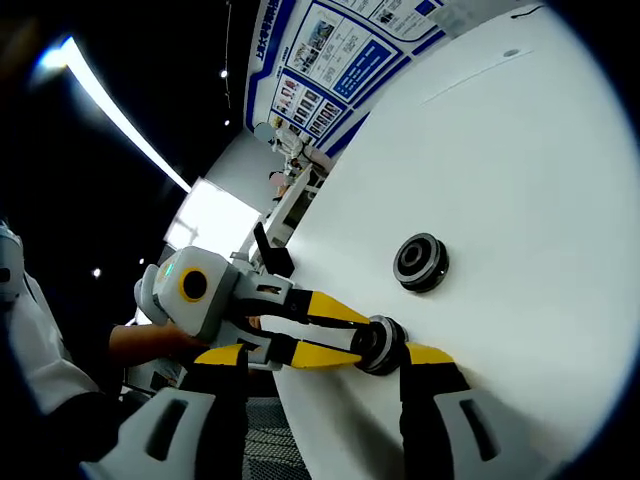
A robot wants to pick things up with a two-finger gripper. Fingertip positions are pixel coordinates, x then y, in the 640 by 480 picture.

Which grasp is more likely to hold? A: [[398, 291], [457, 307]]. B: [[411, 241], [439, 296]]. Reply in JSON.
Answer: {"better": "B", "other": "slips"}

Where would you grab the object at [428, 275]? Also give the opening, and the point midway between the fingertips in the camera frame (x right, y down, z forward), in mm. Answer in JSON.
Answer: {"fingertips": [[396, 297], [449, 232]], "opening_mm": 65, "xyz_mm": [75, 13, 146]}

